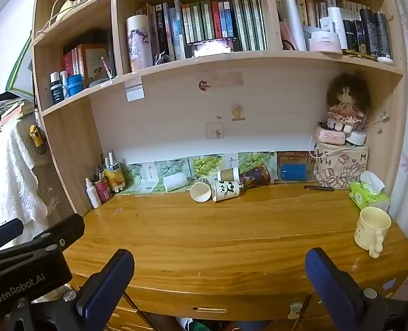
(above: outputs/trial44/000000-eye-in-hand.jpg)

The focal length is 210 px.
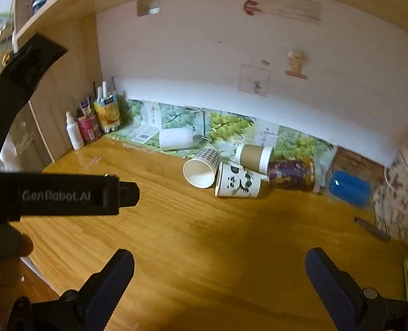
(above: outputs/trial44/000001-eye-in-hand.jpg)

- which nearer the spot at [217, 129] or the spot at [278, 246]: The spot at [278, 246].
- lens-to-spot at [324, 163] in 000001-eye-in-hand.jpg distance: 47.4 cm.
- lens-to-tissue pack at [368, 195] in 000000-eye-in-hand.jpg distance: 47.3 cm.
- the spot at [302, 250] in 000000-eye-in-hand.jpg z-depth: 43.5 cm.
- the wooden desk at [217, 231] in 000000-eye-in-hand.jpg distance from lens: 55.9 cm.
